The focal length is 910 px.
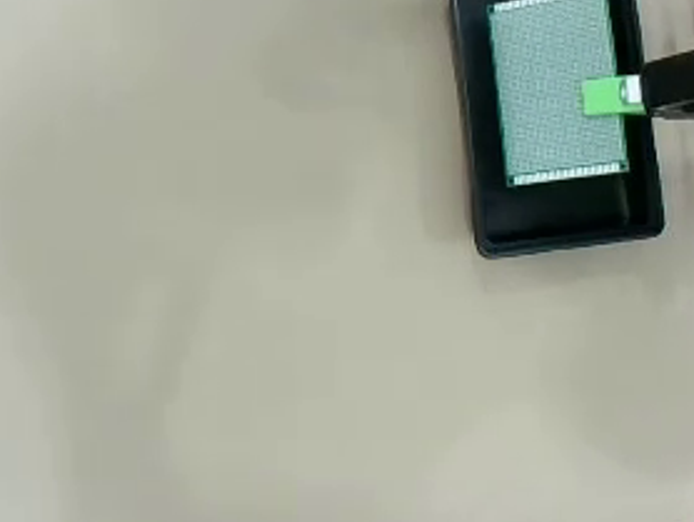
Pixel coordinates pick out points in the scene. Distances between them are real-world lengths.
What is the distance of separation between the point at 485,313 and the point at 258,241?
15.5 centimetres

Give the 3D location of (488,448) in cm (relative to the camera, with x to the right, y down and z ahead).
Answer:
(9.2, 12.4, 58.0)

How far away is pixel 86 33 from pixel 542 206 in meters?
0.32

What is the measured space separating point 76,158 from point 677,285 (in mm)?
418

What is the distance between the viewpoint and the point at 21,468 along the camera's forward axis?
0.51m

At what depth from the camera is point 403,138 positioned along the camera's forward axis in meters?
0.57

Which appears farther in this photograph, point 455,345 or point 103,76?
point 455,345

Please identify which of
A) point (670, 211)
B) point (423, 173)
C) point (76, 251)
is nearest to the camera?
point (76, 251)

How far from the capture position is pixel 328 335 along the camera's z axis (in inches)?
21.89

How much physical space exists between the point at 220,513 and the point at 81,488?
88mm

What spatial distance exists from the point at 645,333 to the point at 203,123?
334mm

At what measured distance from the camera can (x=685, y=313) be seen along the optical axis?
61.7 centimetres

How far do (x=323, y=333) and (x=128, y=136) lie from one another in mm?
169

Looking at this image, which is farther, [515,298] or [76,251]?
[515,298]

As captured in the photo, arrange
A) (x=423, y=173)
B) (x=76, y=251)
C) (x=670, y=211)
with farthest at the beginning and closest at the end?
(x=670, y=211)
(x=423, y=173)
(x=76, y=251)

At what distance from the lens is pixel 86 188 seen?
1.714 feet

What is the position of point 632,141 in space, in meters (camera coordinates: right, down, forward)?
(0.196, -0.084, 0.596)

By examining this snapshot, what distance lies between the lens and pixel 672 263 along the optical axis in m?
0.62

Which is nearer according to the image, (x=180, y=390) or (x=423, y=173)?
(x=180, y=390)

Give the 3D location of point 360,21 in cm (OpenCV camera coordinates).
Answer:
(0.7, -15.3, 56.2)

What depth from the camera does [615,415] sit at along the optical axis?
0.60m

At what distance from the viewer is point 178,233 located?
21.08 inches

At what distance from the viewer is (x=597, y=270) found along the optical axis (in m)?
0.60
